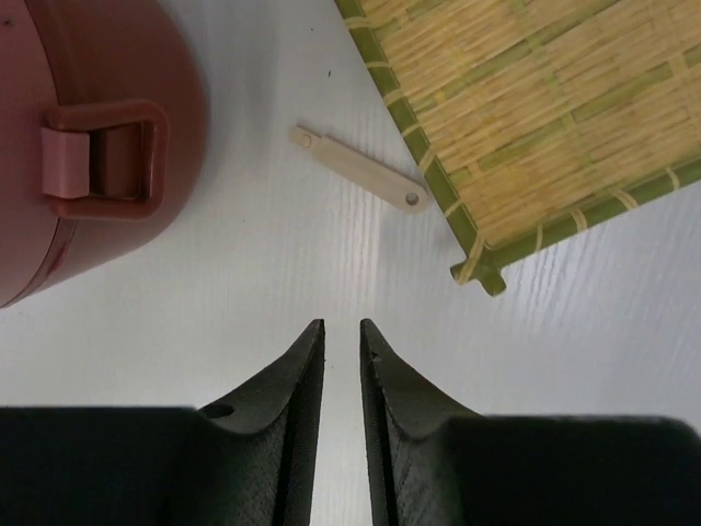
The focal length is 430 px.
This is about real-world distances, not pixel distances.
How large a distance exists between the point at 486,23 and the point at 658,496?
185 mm

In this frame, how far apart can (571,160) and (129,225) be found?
0.602 ft

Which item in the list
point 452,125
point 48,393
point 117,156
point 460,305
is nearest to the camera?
point 117,156

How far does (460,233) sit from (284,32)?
0.121 m

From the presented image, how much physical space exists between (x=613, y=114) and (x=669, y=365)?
0.123 meters

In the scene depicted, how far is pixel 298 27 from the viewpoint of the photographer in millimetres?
192

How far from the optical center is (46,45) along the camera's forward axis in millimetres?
114

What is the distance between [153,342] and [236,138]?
13.7cm

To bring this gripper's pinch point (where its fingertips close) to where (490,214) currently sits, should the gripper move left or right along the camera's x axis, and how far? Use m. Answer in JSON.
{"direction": "right", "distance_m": 0.064}

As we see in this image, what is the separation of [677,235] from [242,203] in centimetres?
20.4

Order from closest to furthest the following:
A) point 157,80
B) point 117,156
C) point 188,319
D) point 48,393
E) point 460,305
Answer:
point 117,156
point 157,80
point 460,305
point 188,319
point 48,393

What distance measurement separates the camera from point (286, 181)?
215mm

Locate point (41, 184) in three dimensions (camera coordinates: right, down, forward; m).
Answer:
(-0.084, -0.022, 0.115)

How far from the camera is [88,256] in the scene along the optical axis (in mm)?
157

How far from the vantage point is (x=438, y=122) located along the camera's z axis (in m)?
0.184

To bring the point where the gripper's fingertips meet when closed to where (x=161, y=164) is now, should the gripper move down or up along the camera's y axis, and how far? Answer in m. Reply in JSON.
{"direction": "up", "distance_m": 0.054}

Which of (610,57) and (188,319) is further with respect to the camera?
(188,319)

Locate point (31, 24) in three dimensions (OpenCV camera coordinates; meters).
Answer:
(-0.083, -0.063, 0.111)

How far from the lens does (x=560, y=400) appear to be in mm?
221

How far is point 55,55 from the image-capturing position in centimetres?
11.6

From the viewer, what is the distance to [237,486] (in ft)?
0.152

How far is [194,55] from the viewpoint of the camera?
0.205 metres

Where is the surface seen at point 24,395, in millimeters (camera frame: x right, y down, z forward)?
(-231, 91, 300)

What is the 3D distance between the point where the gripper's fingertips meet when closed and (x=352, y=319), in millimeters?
82

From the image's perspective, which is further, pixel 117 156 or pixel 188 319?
pixel 188 319

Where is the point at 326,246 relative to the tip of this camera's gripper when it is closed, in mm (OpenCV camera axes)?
(-8, -31, 72)

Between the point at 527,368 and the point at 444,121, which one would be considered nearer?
the point at 444,121
